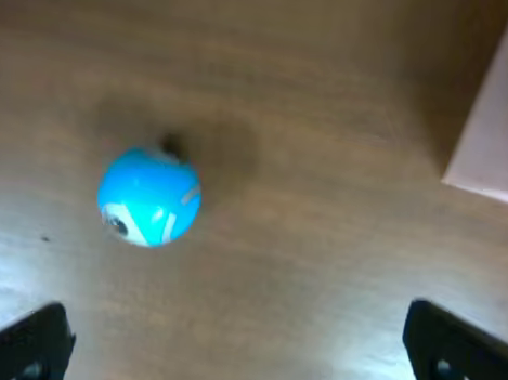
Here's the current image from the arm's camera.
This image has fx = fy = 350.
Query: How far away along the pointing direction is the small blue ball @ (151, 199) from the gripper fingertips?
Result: The small blue ball @ (151, 199): 0.101 m.
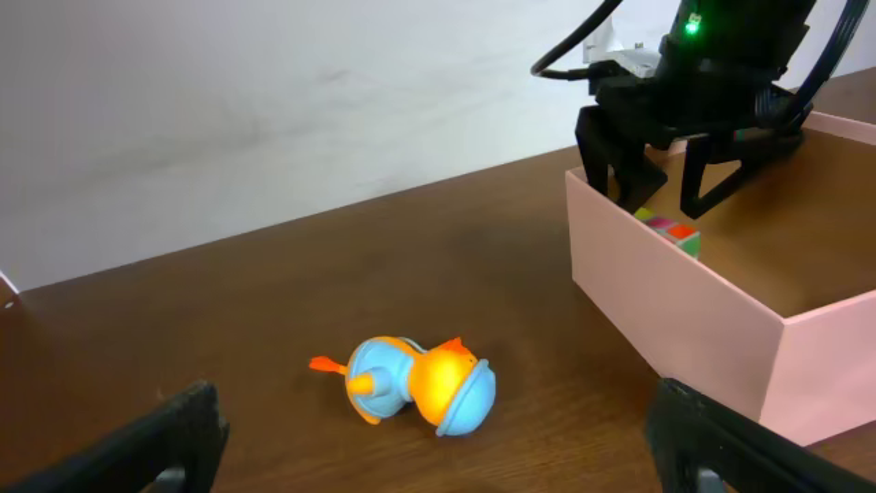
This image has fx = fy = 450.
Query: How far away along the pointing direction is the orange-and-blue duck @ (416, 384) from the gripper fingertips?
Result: The orange-and-blue duck @ (416, 384): 0.136 m.
